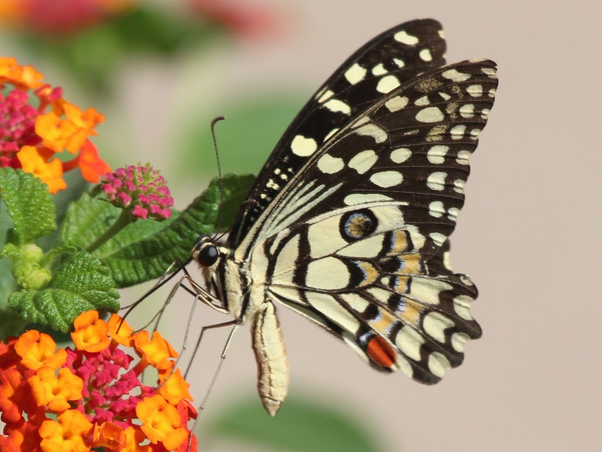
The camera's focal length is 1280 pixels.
Of the butterfly and the yellow lantana floret at pixel (x=55, y=388), which sits deeper in the scene?
Answer:
butterfly
What's the camera depth reading for the green leaf at pixel (x=173, y=234)? Use centimeters. Just the number.
Answer:
17.5
